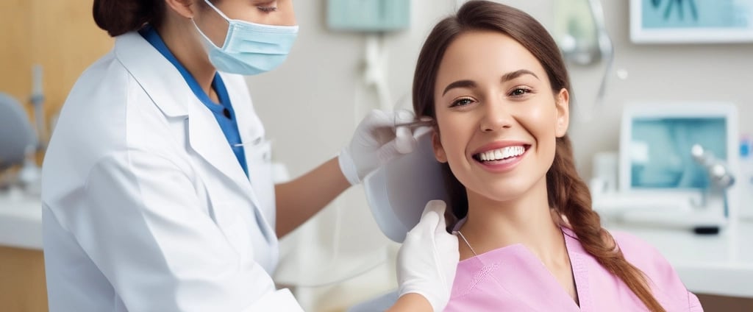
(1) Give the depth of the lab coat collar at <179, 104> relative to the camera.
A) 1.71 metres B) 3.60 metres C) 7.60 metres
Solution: A)
